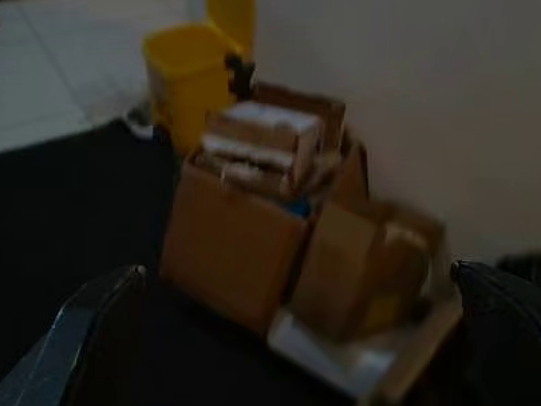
In terms of distance to the camera, between the surface at (x=372, y=261) and the surface at (x=158, y=83) the larger belongs to the surface at (x=158, y=83).
From the surface at (x=158, y=83) to the surface at (x=257, y=263) it is 0.583 meters.
From the viewpoint, the surface at (x=154, y=86) is farther than the surface at (x=271, y=185) by approximately 0.440 meters.
The range from the camera to the surface at (x=257, y=263) is 0.885 meters.
From where the picture was taken, the surface at (x=418, y=225) is about 0.900 meters away.
From the lens, the surface at (x=356, y=350) is about 0.844 meters away.
From the surface at (x=271, y=185) to the surface at (x=356, y=350) it is 0.287 meters.
